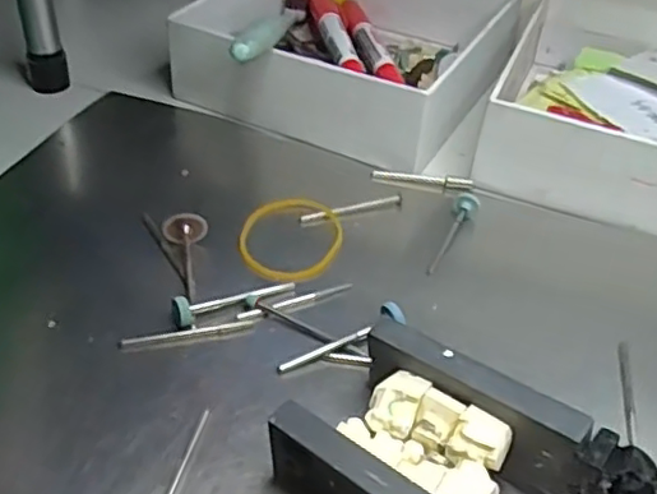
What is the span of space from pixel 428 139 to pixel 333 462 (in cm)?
17.7

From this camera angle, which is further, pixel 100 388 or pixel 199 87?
pixel 199 87

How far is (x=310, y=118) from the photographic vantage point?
328 mm

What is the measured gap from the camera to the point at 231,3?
37.3 cm

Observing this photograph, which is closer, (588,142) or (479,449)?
(479,449)

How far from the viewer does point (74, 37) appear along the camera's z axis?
51.0 centimetres

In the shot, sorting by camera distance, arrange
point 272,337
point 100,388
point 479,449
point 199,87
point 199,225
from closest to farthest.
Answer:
point 479,449 < point 272,337 < point 199,225 < point 100,388 < point 199,87

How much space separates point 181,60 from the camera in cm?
35.0

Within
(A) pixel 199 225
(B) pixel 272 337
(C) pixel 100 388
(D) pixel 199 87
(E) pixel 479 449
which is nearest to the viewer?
(E) pixel 479 449

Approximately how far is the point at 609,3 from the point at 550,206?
0.466ft

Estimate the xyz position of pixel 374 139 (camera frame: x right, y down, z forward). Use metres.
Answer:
(0.020, -0.046, 0.319)

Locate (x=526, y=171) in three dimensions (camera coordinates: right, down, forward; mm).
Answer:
(80, -30, 303)

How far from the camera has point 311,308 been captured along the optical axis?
0.839 feet

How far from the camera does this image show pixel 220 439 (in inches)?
8.35

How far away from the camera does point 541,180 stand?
303mm

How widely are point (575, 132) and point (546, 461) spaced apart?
145 millimetres

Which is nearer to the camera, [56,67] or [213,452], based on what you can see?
[213,452]

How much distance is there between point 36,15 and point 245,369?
0.21 m

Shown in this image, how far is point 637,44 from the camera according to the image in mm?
384

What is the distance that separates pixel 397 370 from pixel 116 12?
42.3 centimetres

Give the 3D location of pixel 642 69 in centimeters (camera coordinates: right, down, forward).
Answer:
(15.0, -8.5, 36.1)

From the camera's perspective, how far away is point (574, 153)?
294 millimetres

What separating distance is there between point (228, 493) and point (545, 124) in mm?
184
